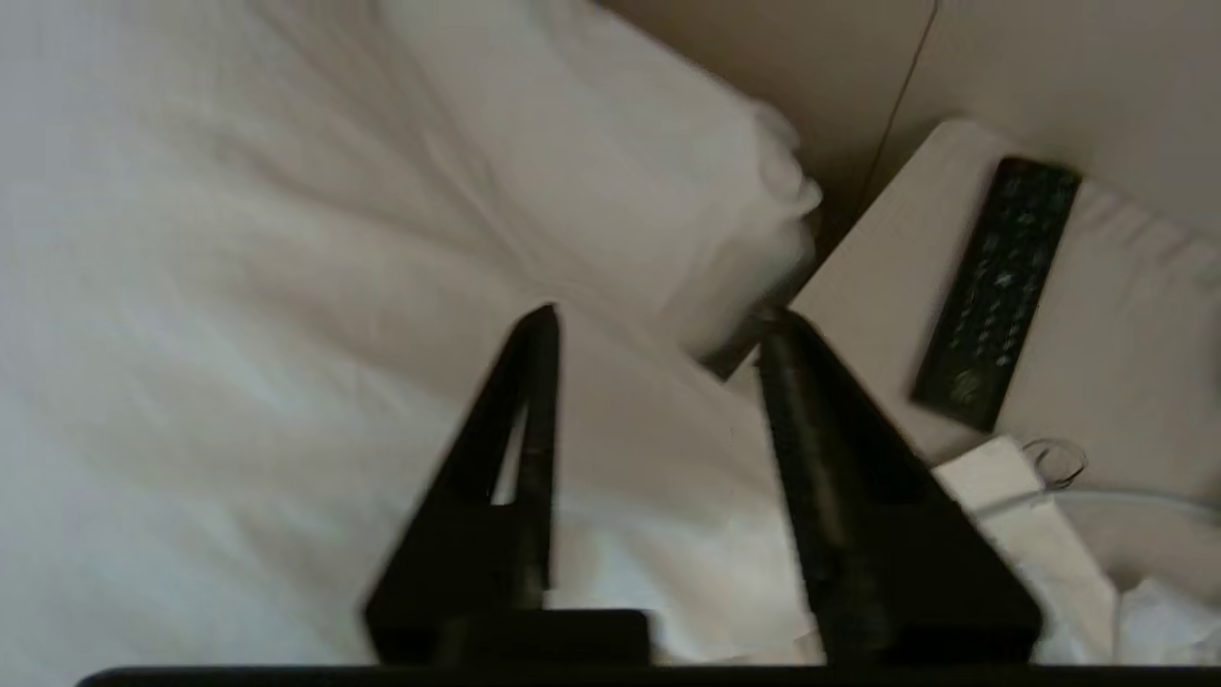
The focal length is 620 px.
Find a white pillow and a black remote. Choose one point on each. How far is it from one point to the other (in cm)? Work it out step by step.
White pillow: pixel (620, 161), depth ~ 38.1 cm
Black remote: pixel (1001, 287), depth ~ 39.7 cm
Offset in the image plane ~ 25.9 cm
Depth offset = 39.7 - 38.1 = 1.6 cm
Distance = sqrt(offset in the image plane**2 + depth offset**2) = sqrt(25.9**2 + 1.6**2) = 25.9 cm
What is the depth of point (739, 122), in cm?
39.8
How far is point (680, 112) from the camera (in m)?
0.392
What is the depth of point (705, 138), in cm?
39.4
